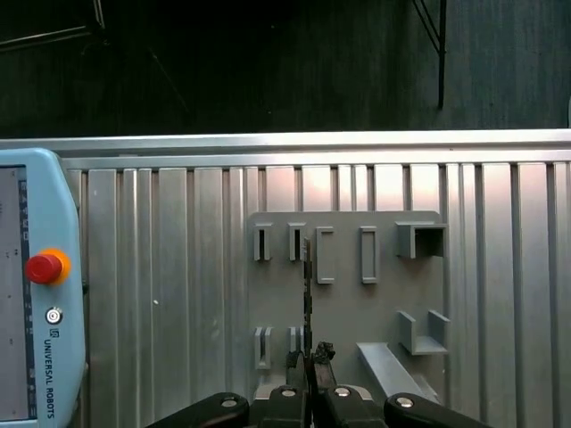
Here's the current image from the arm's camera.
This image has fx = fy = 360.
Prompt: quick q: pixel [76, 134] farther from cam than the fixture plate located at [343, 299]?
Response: Yes

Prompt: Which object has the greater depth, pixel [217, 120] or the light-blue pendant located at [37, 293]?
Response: Pixel [217, 120]

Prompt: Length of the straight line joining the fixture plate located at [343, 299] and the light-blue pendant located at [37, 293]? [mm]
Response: Roughly 314 mm

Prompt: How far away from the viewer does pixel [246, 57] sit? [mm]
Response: Roughly 1221 mm

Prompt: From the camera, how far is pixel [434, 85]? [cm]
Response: Roughly 121.8 cm

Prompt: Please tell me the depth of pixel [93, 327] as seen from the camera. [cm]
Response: Roughly 38.6 cm

